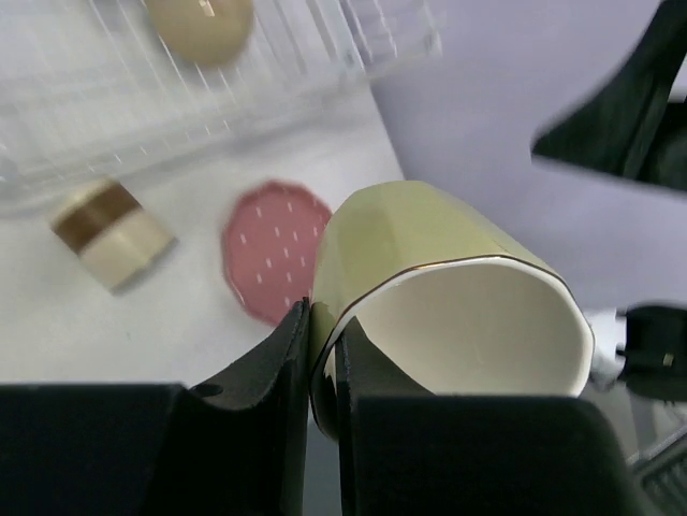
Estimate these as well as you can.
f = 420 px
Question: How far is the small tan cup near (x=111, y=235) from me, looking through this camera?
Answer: 35.1 centimeters

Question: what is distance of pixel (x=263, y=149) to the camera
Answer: 56.4 centimeters

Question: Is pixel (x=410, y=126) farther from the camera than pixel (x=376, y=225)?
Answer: Yes

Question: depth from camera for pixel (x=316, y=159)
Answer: 63.3 centimeters

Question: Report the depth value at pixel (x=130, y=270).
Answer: 36.0 centimeters

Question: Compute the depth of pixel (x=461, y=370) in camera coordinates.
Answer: 16.0 centimeters

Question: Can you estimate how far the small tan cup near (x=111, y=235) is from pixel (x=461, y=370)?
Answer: 31.3 centimeters

